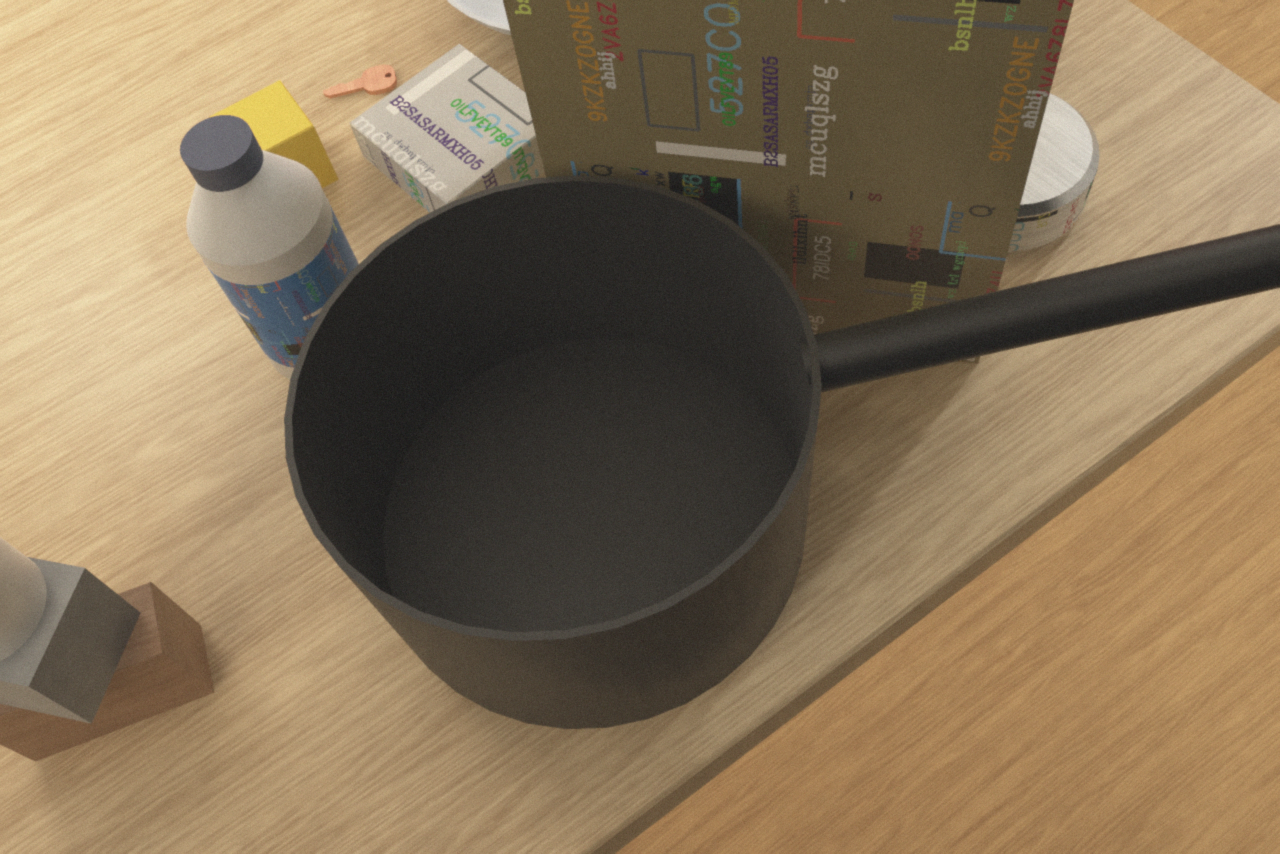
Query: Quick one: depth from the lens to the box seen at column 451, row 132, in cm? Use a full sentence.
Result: The camera sees the box seen at column 451, row 132 at a depth of 63.9 cm.
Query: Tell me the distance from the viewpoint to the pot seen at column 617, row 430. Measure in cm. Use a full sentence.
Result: The camera depth at the pot seen at column 617, row 430 is 56.8 cm.
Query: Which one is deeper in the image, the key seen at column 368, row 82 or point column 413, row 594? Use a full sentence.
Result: Of the two, point column 413, row 594 and the key seen at column 368, row 82, the farther is the key seen at column 368, row 82.
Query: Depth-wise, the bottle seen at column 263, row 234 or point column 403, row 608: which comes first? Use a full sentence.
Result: Looking at the bottle seen at column 263, row 234 and point column 403, row 608, the camera sits closer to point column 403, row 608.
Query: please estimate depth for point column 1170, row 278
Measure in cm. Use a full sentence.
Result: Point column 1170, row 278 appears at a camera distance of 42.3 cm.
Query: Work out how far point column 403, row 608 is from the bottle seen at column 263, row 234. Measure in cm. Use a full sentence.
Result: The distance separating point column 403, row 608 and the bottle seen at column 263, row 234 is roughly 19.1 cm.
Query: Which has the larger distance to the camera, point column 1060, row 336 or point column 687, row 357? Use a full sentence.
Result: Of point column 1060, row 336 and point column 687, row 357, the camera is farther from point column 687, row 357.
